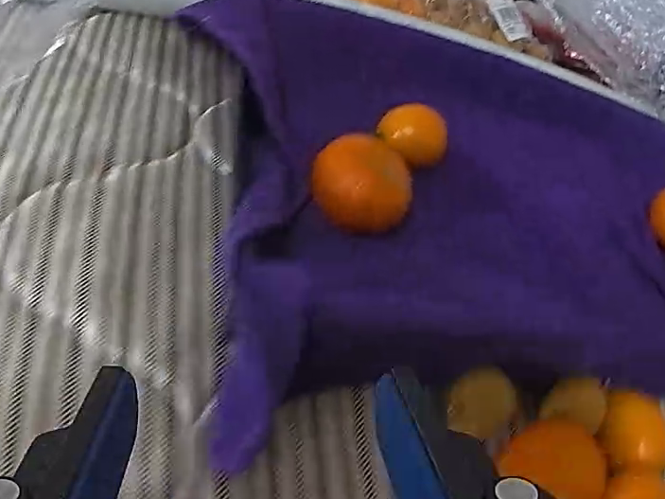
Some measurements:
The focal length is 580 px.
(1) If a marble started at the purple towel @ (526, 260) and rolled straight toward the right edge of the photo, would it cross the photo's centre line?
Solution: no
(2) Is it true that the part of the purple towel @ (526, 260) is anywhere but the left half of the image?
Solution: yes
